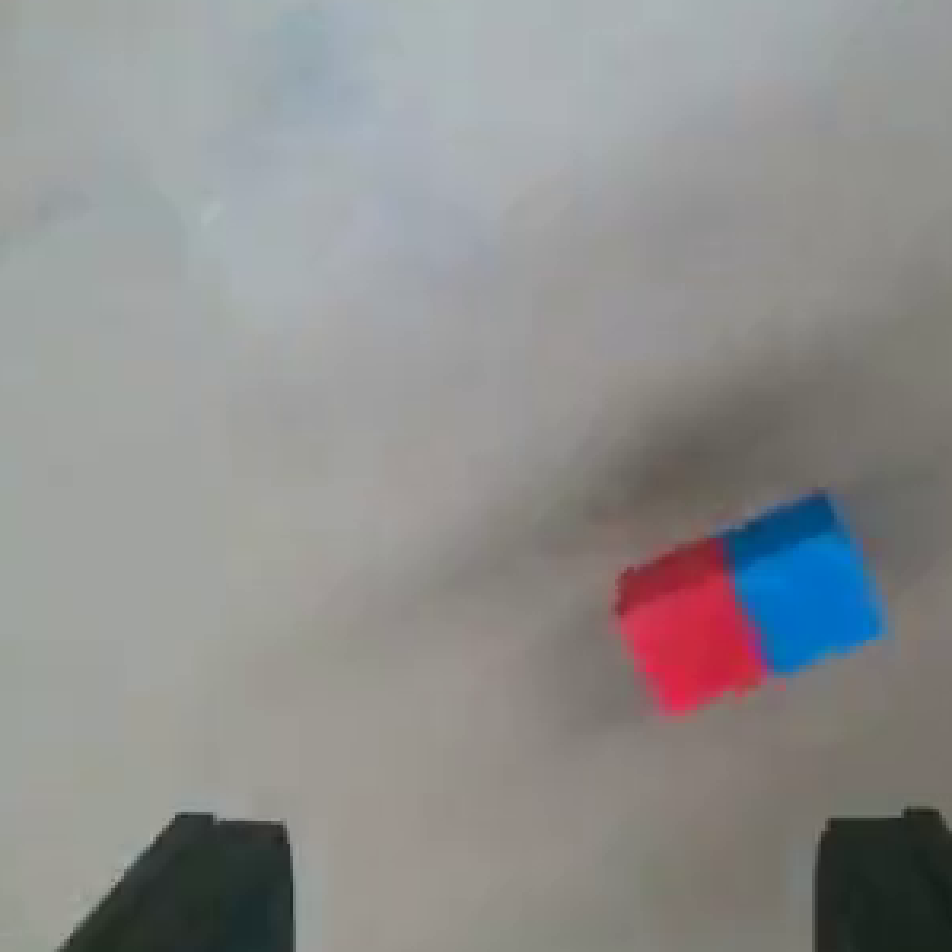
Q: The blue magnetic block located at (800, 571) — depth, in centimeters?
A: Approximately 35.0 centimeters.
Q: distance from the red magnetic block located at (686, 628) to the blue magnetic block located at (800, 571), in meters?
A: It comes to 0.037 meters.
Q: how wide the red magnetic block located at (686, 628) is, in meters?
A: The red magnetic block located at (686, 628): about 0.035 meters.
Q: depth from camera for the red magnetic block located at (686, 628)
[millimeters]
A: Around 353 millimeters.
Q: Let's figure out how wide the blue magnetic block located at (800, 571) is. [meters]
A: Approximately 0.035 meters.
